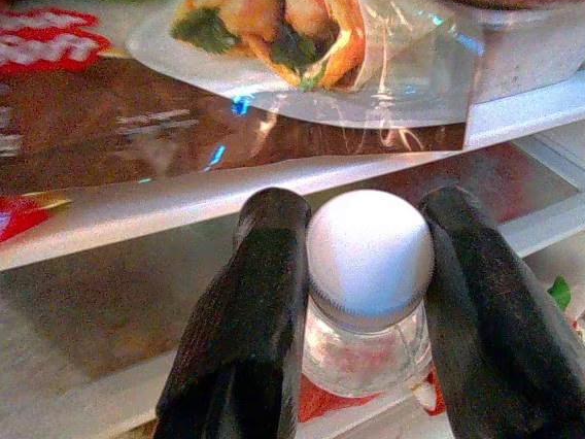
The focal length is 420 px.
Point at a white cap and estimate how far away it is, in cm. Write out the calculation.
Pixel: (369, 242)
Endpoints: (364, 190), (377, 330)
Size in pixels = √((377 − 364)² + (330 − 190)²) = 141 px
Physical size ≈ 2.9 cm
Depth = focal length × physical size / size in pixels = 420 × 2.9 / 141 = 8.6 cm
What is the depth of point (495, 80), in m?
0.189
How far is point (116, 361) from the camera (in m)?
0.257
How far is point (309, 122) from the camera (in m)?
0.125
